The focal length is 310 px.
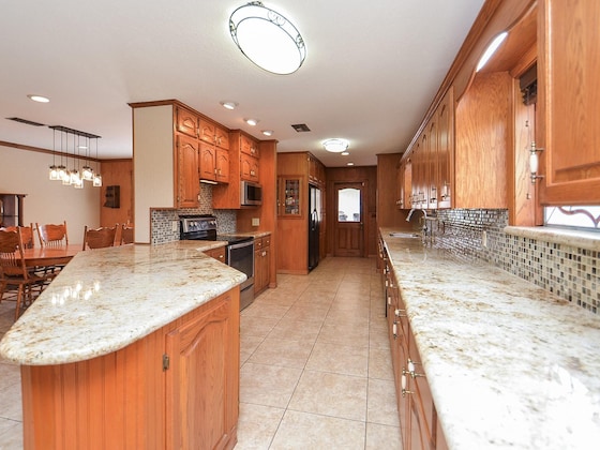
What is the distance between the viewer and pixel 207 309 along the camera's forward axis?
1.38 meters

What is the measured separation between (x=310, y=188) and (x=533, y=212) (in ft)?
15.2

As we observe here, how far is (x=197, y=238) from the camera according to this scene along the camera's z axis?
12.8 ft

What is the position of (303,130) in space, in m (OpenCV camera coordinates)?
(0.05, -1.30, 4.29)

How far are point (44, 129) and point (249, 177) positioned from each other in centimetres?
293

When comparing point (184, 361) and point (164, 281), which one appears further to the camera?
point (164, 281)

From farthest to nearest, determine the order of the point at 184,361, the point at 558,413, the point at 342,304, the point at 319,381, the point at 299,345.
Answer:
the point at 342,304
the point at 299,345
the point at 319,381
the point at 184,361
the point at 558,413

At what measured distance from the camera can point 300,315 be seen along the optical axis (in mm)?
3703

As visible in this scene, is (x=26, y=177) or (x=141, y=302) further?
(x=26, y=177)

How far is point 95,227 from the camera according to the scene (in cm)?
715

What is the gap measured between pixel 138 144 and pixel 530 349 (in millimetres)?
3571

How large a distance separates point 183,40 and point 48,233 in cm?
397

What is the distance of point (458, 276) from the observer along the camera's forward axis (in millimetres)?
1682

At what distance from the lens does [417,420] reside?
40.6 inches

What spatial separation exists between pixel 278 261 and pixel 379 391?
3999 mm

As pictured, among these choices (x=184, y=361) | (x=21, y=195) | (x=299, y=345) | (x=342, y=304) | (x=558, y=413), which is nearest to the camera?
(x=558, y=413)

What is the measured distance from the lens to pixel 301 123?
399 centimetres

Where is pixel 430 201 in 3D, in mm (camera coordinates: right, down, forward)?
(1159, -206, 2797)

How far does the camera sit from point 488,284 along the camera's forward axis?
1502 mm

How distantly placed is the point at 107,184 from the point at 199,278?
6829mm

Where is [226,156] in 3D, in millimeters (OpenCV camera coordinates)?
(-1004, -931, 4289)

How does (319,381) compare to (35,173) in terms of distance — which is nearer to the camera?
(319,381)

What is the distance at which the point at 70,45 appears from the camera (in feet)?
6.89
